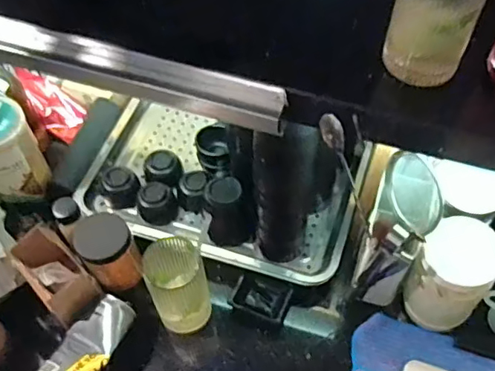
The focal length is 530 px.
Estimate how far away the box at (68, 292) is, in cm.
67.6
